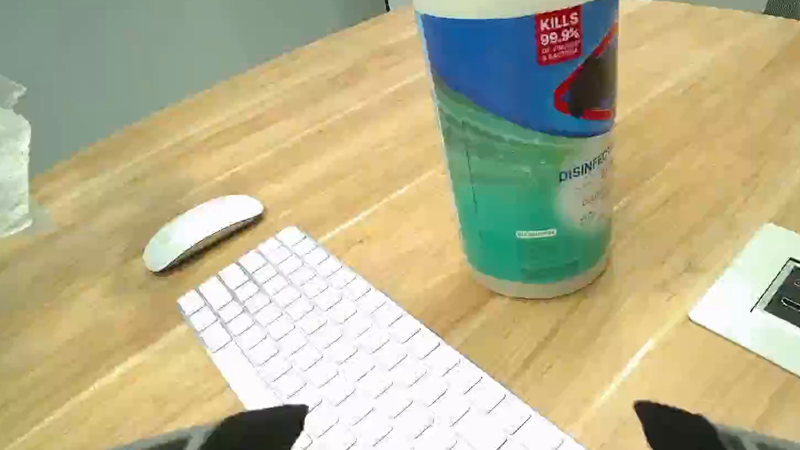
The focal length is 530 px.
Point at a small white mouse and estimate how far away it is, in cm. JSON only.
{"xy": [204, 225], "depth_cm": 46.0}
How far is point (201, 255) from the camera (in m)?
0.452
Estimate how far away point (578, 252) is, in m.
0.333
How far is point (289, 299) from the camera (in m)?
0.383
